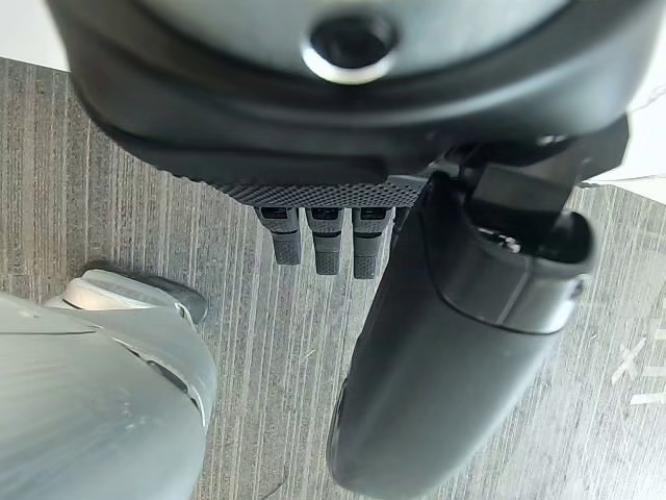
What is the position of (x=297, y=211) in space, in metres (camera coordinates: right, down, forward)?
(-0.025, -0.025, 0.156)

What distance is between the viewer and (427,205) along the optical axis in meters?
0.068

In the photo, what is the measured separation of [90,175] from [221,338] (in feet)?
1.113

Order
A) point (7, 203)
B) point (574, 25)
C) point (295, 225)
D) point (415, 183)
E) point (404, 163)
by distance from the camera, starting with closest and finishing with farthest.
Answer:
1. point (574, 25)
2. point (404, 163)
3. point (415, 183)
4. point (295, 225)
5. point (7, 203)

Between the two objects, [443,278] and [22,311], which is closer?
[443,278]

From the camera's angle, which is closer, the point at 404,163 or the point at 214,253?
the point at 404,163

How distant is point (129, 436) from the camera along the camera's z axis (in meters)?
0.161

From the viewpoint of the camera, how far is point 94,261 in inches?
20.37

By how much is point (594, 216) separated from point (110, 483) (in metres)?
1.129

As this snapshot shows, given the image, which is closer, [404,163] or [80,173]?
[404,163]

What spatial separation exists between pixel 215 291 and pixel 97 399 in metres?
0.439

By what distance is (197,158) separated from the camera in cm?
6.3

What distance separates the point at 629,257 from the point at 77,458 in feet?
4.311

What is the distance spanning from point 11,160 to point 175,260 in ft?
0.863

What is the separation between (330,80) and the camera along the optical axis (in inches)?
1.91

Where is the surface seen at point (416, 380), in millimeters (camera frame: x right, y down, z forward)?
(16, 28, 75)

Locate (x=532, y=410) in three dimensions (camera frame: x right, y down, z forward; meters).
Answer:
(0.533, 0.429, 0.920)

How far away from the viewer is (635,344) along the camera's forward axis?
3.544 ft

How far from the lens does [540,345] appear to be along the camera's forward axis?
0.228ft

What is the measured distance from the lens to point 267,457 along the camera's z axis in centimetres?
64.8

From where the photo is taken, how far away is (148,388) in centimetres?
19.2

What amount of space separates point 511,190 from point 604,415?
4.647 feet

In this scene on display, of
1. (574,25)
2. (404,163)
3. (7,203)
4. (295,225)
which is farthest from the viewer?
(7,203)
